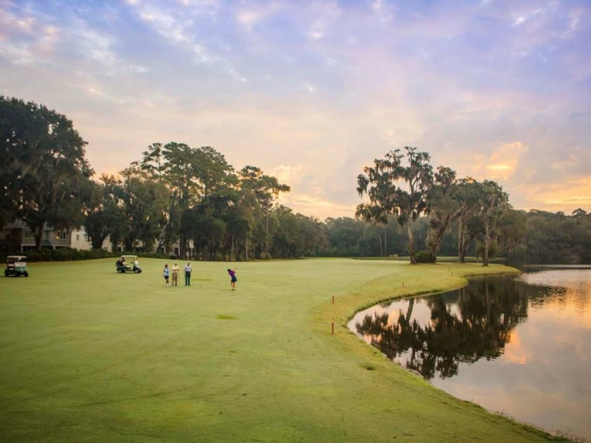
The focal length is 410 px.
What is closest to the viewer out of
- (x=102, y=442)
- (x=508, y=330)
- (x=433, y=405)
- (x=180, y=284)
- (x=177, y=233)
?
(x=102, y=442)

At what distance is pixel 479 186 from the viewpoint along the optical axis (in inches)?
2796

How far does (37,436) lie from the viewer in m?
6.84

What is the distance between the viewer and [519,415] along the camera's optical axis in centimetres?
1037

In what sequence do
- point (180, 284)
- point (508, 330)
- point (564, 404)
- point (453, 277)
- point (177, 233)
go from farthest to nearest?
1. point (177, 233)
2. point (453, 277)
3. point (180, 284)
4. point (508, 330)
5. point (564, 404)

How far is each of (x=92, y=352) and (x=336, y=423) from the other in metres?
7.93

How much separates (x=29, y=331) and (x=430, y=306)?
2401 cm

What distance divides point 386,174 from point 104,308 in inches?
2300

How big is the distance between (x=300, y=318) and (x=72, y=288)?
55.8ft

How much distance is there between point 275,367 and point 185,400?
3244 millimetres

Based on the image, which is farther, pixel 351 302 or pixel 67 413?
pixel 351 302

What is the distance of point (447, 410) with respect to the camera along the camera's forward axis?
30.3 ft

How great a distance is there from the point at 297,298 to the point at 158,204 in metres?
49.7

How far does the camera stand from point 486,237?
7118 centimetres

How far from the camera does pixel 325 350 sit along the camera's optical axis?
13764 mm

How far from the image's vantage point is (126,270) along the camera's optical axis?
135 ft

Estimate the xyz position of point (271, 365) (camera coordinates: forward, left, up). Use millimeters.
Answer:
(11452, 659, -4010)

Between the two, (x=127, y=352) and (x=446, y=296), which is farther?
(x=446, y=296)

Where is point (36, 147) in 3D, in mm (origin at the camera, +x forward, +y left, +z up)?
(47130, 29410, 8367)

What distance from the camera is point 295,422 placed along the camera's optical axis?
305 inches

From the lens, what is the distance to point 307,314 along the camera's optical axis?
66.2ft

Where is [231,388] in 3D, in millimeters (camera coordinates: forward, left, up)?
(9397, 1451, -3811)

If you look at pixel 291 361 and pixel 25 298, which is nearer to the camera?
pixel 291 361
